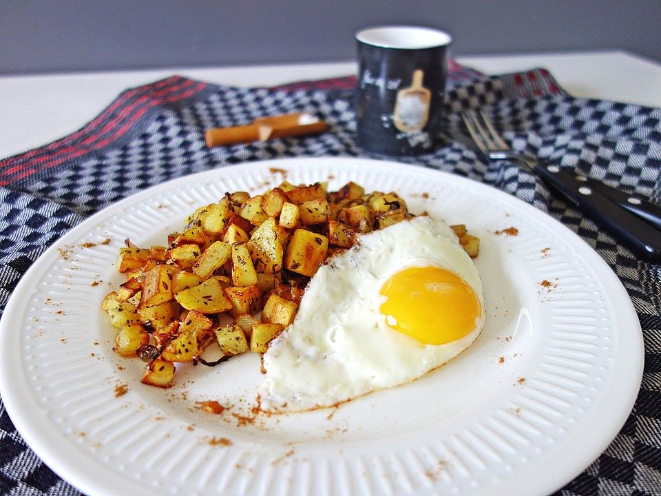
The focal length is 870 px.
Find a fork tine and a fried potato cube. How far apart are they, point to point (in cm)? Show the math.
Fork tine: at (475, 130), depth ≈ 58.7 cm
Fried potato cube: at (204, 297), depth ≈ 40.2 cm
Offset in the image plane ≈ 18.6 cm
Depth offset = 58.7 − 40.2 = 18.5 cm
Total distance = √(offset in the image plane² + depth offset²) = √(18.6² + 18.5²) = 26.2 cm
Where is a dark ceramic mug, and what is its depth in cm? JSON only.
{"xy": [400, 89], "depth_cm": 53.7}
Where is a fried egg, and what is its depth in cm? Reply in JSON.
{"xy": [376, 317], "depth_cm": 39.8}
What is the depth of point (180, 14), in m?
0.674
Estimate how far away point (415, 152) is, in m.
0.566
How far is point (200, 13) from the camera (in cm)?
67.7
